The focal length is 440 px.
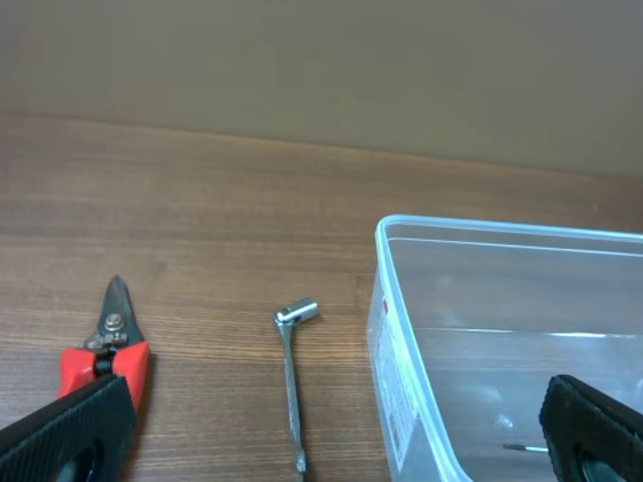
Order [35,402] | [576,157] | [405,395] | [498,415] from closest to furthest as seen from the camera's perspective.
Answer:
[405,395] → [35,402] → [498,415] → [576,157]

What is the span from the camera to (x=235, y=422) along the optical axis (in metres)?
0.26

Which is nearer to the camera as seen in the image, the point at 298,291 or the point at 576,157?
the point at 298,291

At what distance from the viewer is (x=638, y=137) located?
24.65 inches

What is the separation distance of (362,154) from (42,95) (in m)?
0.42

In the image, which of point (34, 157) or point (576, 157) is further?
point (576, 157)

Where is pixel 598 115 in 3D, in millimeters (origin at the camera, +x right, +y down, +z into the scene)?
(398, -180, 603)

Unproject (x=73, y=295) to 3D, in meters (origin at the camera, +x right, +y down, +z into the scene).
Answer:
(-0.184, 0.040, 0.330)

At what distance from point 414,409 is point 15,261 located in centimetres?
33.2

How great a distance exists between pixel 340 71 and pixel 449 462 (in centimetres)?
50.3

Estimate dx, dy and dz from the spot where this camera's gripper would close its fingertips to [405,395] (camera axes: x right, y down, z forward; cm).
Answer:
(3.6, 3.8, 10.5)

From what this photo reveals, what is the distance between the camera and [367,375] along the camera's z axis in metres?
0.30

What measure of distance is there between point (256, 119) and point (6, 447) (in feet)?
1.85

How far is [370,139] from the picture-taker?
0.61m

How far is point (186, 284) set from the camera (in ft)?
1.16

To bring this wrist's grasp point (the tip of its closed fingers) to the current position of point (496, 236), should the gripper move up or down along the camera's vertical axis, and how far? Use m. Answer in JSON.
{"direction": "up", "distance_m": 0.037}

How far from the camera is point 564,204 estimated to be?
0.56 m

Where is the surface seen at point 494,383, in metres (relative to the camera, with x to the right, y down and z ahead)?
(0.125, 0.102, 0.305)

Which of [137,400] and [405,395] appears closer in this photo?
[405,395]

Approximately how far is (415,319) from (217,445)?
0.17 m

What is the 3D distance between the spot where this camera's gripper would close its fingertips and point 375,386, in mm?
209

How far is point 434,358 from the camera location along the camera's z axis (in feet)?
1.04

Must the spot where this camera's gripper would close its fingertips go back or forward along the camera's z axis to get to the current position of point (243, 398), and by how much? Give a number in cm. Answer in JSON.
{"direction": "forward", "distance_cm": 18.1}

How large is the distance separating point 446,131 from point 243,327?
0.43 metres

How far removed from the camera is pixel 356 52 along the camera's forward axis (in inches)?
21.48

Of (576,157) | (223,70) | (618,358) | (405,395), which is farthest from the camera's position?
(576,157)

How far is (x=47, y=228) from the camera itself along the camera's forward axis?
15.38 inches
